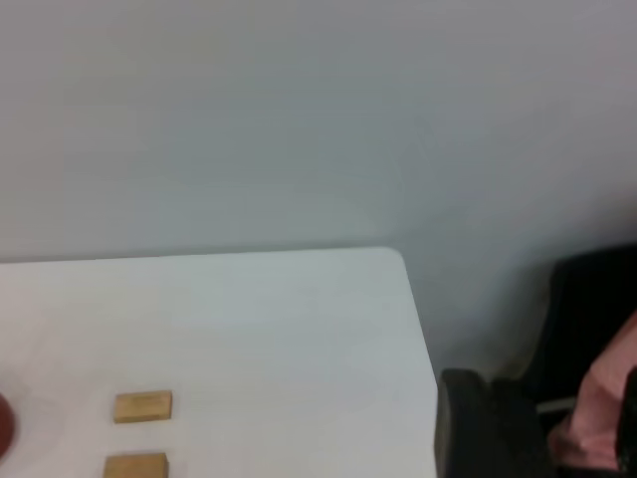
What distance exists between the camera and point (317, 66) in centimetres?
65.3

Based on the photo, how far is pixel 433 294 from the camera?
972 mm

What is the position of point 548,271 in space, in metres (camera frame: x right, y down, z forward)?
(0.371, 0.043, 0.958)

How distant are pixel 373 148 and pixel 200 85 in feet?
0.728

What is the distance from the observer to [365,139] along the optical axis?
73.3cm

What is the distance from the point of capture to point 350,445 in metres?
0.670

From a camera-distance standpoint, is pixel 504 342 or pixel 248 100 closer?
pixel 248 100

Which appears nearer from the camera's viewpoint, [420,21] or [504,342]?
[420,21]

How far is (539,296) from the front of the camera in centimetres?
100.4

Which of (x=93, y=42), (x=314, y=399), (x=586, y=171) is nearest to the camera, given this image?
(x=93, y=42)

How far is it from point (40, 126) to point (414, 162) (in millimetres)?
441

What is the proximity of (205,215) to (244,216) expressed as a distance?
0.051 metres

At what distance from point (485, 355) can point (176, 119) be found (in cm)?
72.8

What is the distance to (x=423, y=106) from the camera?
2.316 feet

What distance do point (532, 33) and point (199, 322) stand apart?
51.2 centimetres

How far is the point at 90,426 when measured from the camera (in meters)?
0.665

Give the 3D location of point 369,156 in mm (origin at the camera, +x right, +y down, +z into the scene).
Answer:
(71, -109, 754)

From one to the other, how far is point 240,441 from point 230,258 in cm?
27.0

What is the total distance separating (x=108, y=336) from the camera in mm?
746

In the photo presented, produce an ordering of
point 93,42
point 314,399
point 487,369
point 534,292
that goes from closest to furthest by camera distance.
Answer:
point 93,42 < point 314,399 < point 534,292 < point 487,369

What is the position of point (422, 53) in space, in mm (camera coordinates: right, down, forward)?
(118, -206, 655)

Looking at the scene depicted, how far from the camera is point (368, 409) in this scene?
0.702 metres
